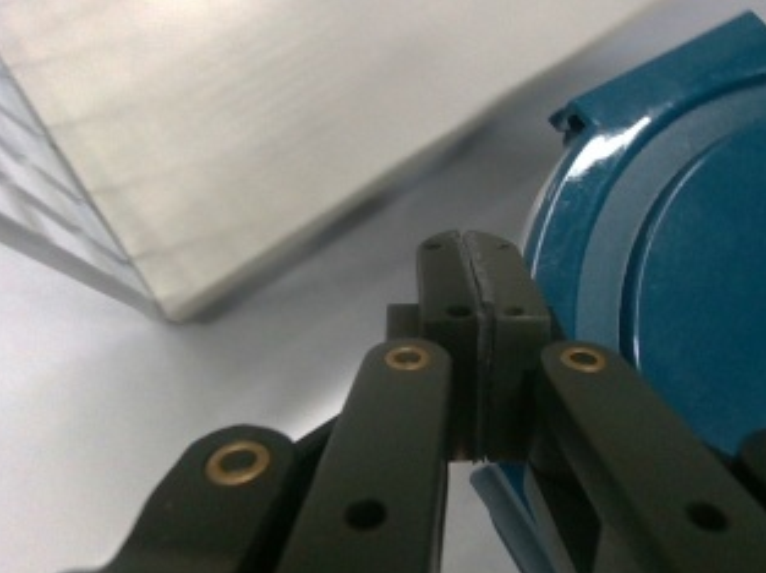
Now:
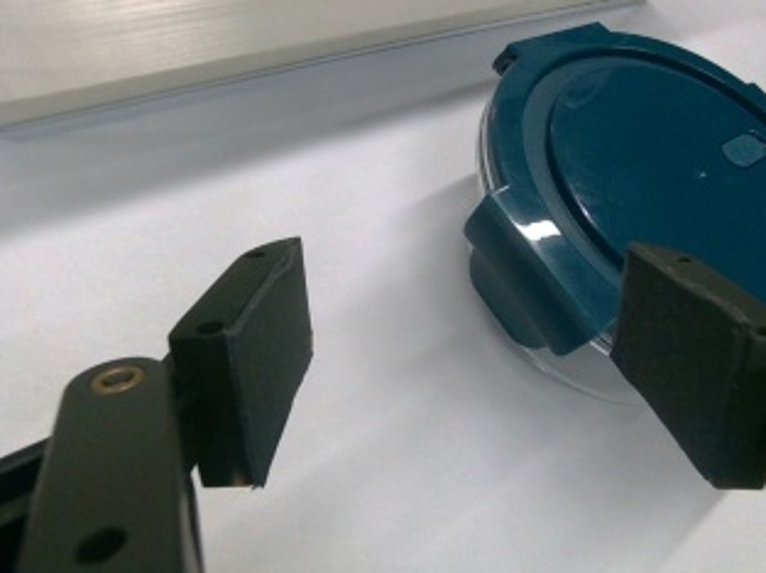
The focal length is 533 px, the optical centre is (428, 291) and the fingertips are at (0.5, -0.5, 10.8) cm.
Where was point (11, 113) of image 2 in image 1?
[198, 305]
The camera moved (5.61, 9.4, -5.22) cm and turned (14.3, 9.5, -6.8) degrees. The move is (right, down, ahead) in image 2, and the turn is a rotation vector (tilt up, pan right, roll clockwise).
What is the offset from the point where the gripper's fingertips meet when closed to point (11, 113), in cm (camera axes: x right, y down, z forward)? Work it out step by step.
In image 1: (198, 305)
Lens distortion: small
Without the rotation = (198, 305) rotated by (-14.3, -9.5, 6.8) degrees = (65, 412)
Disparity in y = 412 - 113 = 299 px
Pixels from centre = 412 - 291 = 121 px
Depth = (focal length × move down - pixels from centre × move ahead) / disparity = (533 × 9.4 - 121 × (-5.22)) / 299 = (5010.2 - (-631.62)) / 299 = 5641.82 / 299 = 18.9 cm
Right of the camera ≈ -15.0 cm
Down from the camera ≈ -6.4 cm
From the fingertips = (right, down, depth) - fingertips = (-15.0, -6.4, 18.9) - (0.5, -0.5, 10.8) = (-15.5, -5.9, 8.1) cm
If I closed now, would that point be between the fingertips? no
